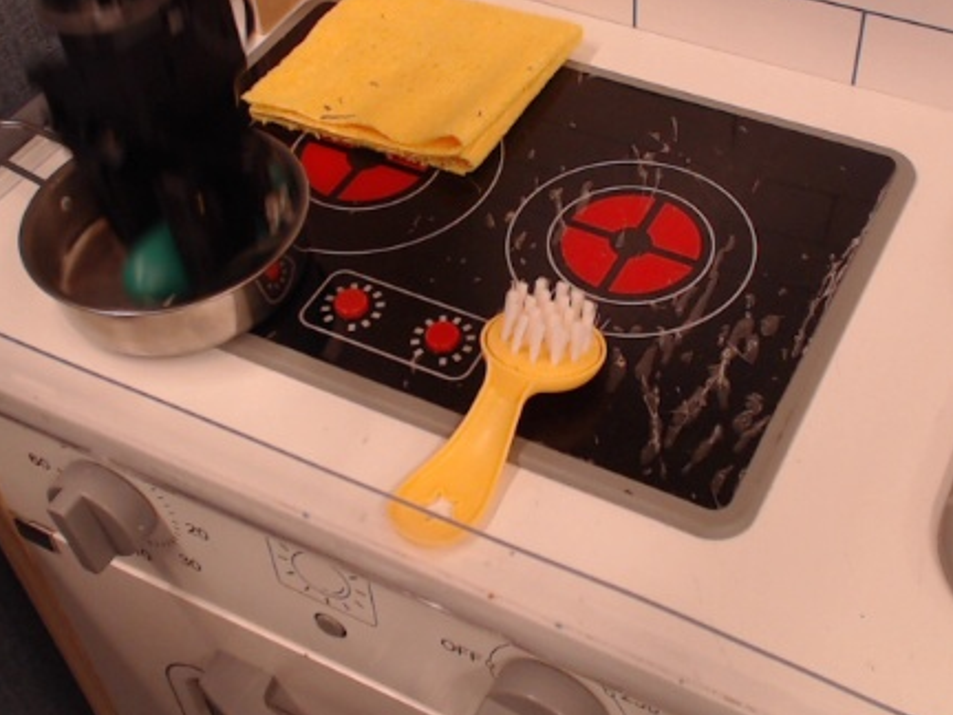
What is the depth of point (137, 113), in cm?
41.5
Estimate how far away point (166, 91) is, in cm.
41.9
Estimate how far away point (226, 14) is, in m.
0.43
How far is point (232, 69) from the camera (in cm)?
44.1
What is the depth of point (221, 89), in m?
0.43
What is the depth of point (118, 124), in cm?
42.3
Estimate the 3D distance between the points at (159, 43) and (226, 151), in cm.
3.9
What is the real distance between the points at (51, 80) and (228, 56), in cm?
6.0
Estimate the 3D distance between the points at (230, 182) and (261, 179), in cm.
1.4
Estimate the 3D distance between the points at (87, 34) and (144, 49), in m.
0.02
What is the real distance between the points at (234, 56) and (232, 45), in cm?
0.4
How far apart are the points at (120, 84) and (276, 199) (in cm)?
5.8
